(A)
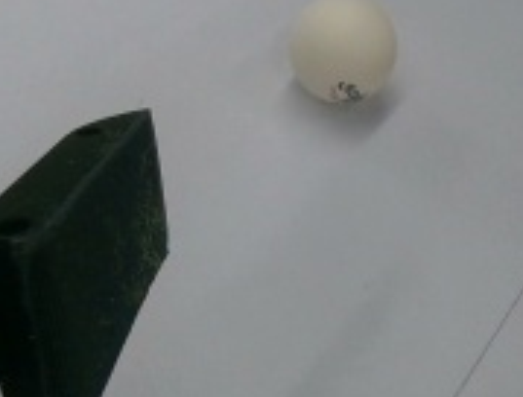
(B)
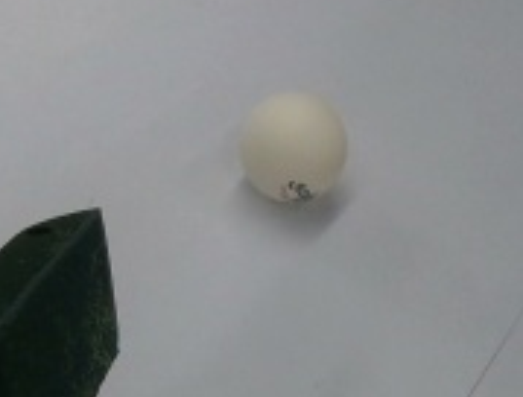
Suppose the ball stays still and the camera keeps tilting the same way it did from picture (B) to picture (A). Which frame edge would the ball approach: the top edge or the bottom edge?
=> the top edge
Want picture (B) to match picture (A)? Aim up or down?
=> down
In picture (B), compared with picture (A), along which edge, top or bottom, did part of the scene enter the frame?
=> top
